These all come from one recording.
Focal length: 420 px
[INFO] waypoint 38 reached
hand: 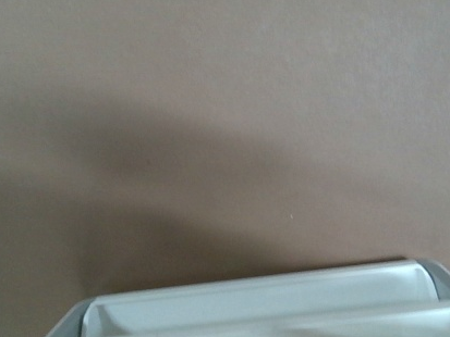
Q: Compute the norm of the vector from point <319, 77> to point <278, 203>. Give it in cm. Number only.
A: 9.4
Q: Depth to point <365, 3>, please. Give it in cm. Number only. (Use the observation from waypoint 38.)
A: 28.6
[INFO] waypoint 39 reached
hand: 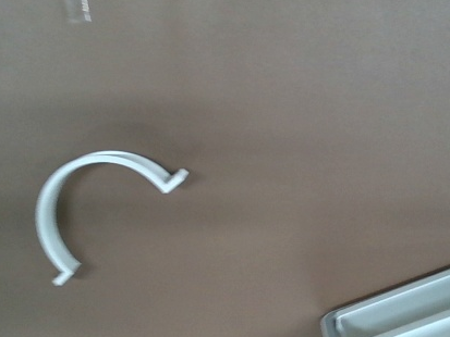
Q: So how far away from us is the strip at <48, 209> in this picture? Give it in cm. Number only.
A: 46.5
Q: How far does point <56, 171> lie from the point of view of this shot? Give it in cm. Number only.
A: 46.8
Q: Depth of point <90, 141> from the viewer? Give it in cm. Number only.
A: 45.8
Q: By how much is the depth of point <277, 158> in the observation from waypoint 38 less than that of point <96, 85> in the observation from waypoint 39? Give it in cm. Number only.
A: 13.5
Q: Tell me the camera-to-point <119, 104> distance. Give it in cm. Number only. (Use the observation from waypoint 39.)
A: 44.6
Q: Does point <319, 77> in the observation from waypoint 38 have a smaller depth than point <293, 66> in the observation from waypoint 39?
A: Yes
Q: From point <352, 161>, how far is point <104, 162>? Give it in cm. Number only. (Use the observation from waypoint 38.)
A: 18.1
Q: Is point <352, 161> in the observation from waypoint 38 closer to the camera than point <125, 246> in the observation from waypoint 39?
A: Yes
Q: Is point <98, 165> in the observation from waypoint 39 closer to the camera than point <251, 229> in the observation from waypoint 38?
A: No
